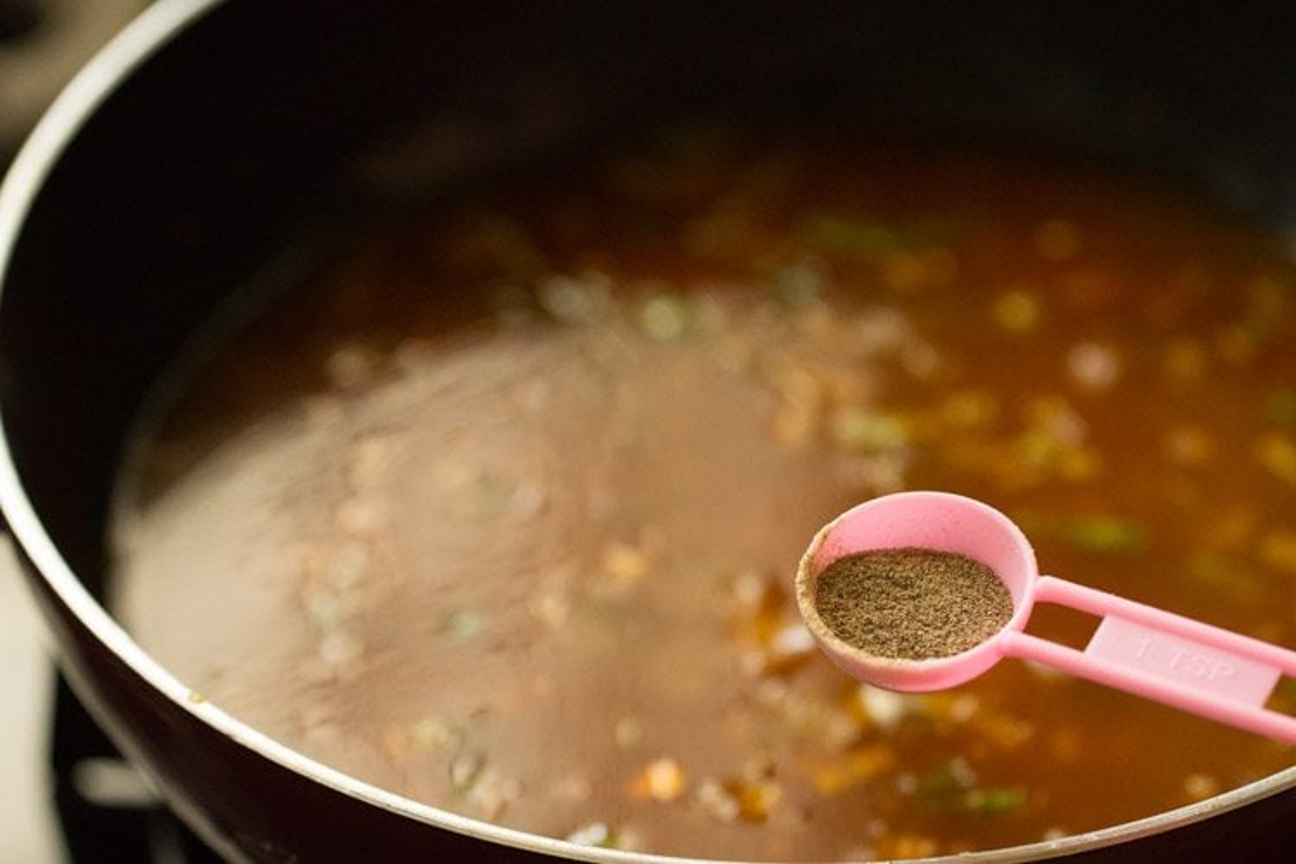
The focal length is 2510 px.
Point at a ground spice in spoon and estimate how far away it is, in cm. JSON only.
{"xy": [911, 602], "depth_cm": 31.7}
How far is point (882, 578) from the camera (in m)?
0.32
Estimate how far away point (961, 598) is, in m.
0.32
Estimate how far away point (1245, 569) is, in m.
0.41
